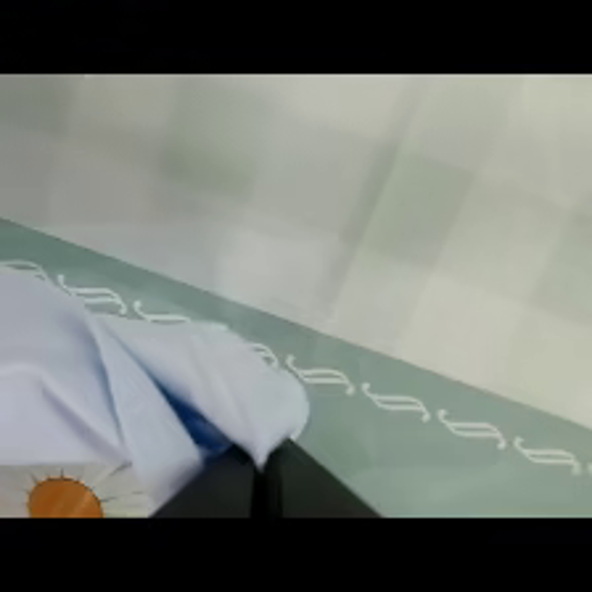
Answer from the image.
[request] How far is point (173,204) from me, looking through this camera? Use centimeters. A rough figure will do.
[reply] It's roughly 25 centimeters from the lens.
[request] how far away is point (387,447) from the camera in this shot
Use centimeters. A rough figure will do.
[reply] It's roughly 28 centimeters from the lens.
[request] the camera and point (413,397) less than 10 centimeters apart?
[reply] nope
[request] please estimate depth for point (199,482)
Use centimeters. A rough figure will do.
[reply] Roughly 15 centimeters.
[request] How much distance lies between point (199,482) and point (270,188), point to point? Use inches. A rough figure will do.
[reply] Just about 5 inches.
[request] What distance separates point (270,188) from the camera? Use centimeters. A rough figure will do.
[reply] Depth: 24 centimeters.
